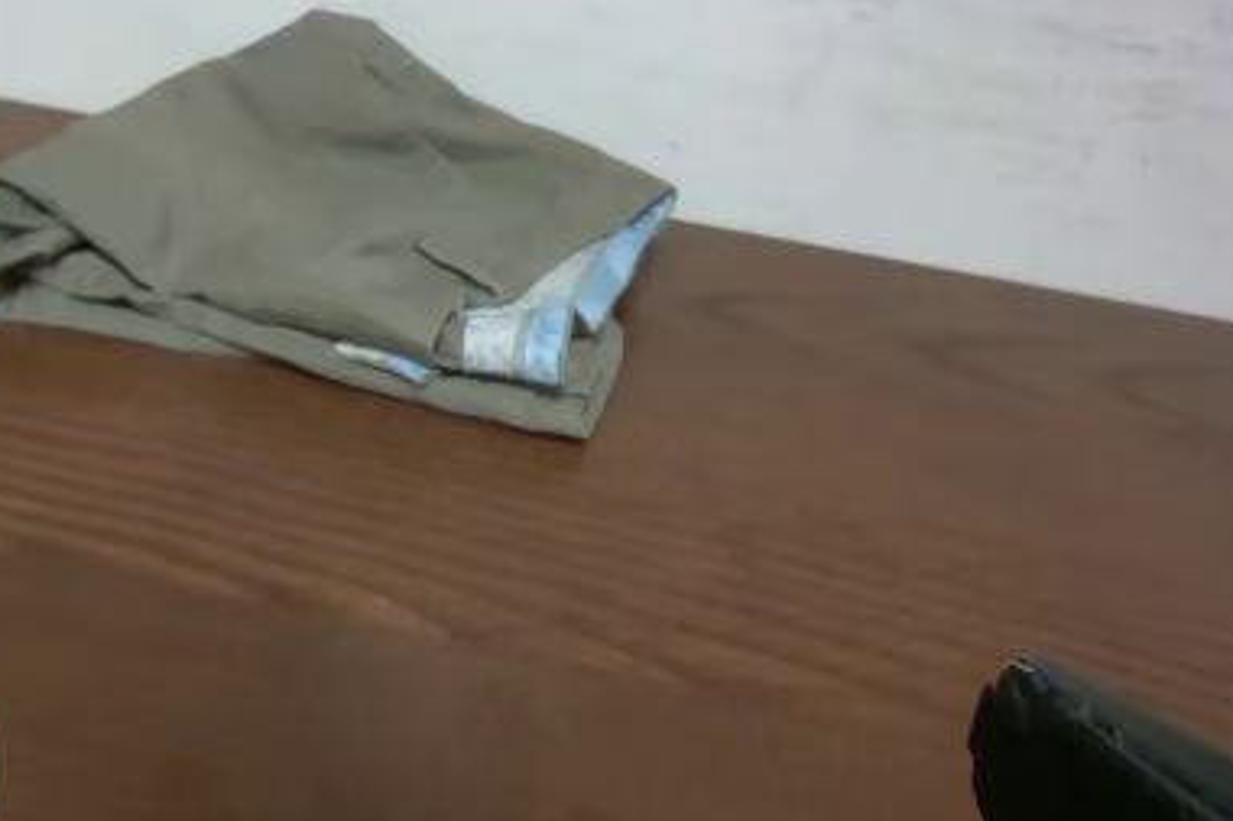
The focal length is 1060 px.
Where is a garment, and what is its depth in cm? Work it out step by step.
Location: (300, 212)
Opposite edges: (46, 141), (634, 263)
Size in the image = √((634 - 46)² + (263 - 141)²) = 601 px
True size ≈ 26.2 cm
Distance from the camera = focal length × true size / size in the image = 1060 × 26.2 / 601 = 46.2 cm
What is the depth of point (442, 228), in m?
0.485
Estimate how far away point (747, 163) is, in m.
0.590
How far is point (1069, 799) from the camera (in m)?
0.082
